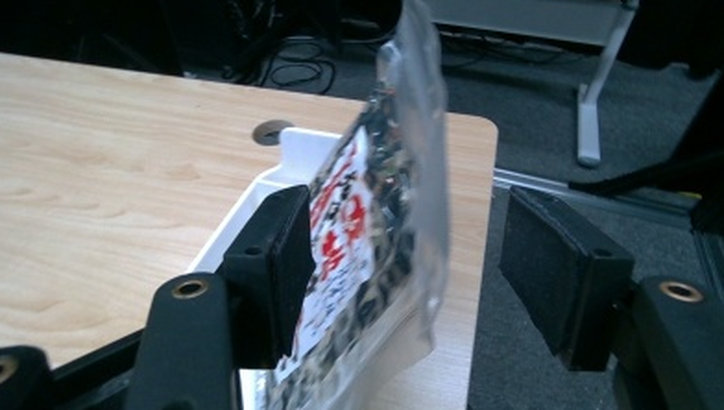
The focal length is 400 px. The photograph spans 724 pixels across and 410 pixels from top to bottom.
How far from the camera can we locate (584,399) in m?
0.829

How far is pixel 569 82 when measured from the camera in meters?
1.571

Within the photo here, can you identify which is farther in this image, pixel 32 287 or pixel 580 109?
pixel 580 109

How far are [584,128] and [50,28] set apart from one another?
176.8 cm

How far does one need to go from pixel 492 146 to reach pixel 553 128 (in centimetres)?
110.2

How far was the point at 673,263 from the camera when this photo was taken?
39.32 inches

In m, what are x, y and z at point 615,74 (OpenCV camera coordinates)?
(1.036, -0.532, 1.594)

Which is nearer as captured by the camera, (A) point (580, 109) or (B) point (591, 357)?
(B) point (591, 357)

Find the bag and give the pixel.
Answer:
(379, 209)

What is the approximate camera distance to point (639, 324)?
64mm

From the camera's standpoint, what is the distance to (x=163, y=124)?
48.5 centimetres

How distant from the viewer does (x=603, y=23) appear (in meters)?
1.276

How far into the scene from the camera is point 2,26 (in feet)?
3.833

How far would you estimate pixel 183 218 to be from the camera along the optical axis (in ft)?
1.253

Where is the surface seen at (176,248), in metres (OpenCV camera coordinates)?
(-0.164, 0.038, 0.359)

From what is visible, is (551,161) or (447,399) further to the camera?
(551,161)

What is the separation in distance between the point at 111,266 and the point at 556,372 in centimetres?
88.1

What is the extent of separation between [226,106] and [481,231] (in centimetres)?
34.6
